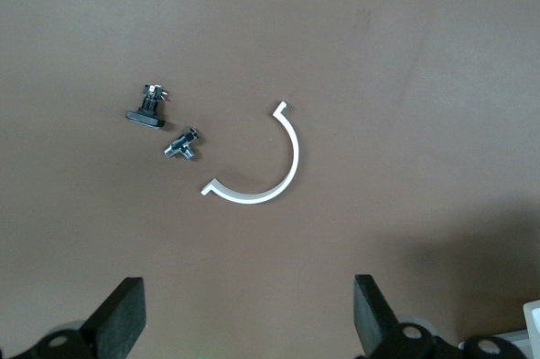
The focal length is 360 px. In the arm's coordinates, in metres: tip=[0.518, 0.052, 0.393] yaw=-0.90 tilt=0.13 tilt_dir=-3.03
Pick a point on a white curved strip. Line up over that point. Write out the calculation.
White curved strip: at (214, 186)
Going straight down, the gripper lands at: (285, 139)
Offset right in the image ≈ -0.112 m
Offset up in the image ≈ -0.072 m
Image right, in the arm's axes = (cos(yaw), sin(yaw)) = (cos(-0.90), sin(-0.90)) = (0.622, -0.783)
Image up, in the arm's axes = (-sin(yaw), cos(yaw)) = (0.783, 0.622)
Move = offset right × image right + offset up × image up = -0.112 × (0.622, -0.783) + (-0.072) × (0.783, 0.622) = (-0.126, 0.043) m
Target = tip + move = (0.518, 0.052) + (-0.126, 0.043) = (0.392, 0.095) m
Length of the move = √((-0.126)² + 0.043²) = 0.133 m
Lined up to begin with (within 0.02 m)? 0.133 ≥ 0.02, so no
